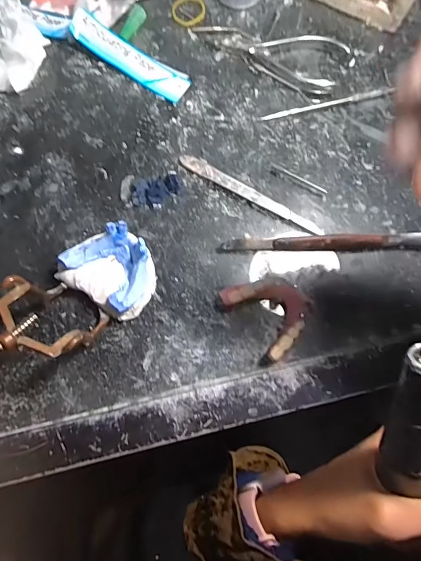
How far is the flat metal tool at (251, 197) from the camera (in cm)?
31.6
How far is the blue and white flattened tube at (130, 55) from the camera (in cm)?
34.0
